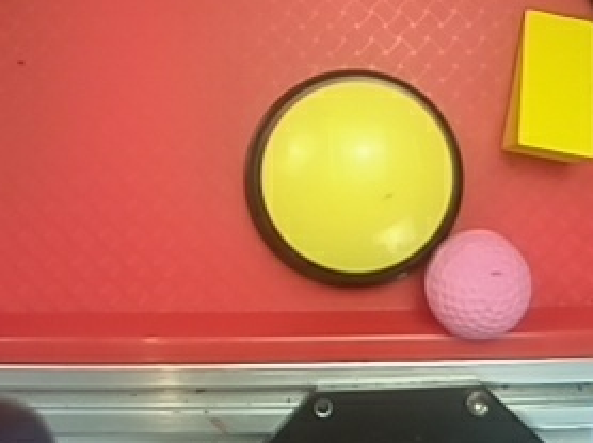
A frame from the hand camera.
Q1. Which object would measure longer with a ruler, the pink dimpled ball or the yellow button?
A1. yellow button

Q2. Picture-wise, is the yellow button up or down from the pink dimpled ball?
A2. up

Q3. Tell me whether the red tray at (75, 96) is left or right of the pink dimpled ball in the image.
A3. left

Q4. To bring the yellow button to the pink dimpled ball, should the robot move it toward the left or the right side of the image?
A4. right

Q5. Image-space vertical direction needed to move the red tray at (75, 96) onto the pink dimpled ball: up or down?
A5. down

